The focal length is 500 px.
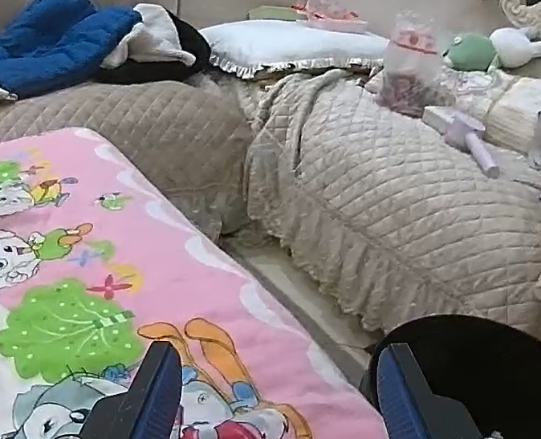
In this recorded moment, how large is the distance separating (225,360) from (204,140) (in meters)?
0.98

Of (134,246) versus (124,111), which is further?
(124,111)

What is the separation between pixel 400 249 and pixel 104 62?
88.9cm

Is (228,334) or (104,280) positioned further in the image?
(104,280)

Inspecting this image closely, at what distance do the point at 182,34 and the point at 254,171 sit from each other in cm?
51.1

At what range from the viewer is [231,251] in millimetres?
1334

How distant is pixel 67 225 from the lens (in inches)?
15.68

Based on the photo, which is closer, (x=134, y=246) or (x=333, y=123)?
(x=134, y=246)

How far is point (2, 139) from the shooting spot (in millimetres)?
946

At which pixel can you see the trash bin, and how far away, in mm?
[526,364], 397 mm

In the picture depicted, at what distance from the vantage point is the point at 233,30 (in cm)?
156.9

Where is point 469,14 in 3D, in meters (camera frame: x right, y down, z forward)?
(0.672, -0.704, 1.490)

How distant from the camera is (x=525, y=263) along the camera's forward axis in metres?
0.73

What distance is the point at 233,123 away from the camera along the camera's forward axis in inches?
50.11

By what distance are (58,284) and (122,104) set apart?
0.88m

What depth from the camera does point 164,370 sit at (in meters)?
0.11

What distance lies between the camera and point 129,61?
4.093 ft

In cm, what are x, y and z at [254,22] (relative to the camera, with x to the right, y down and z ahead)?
(-5.9, -68.7, 163.3)
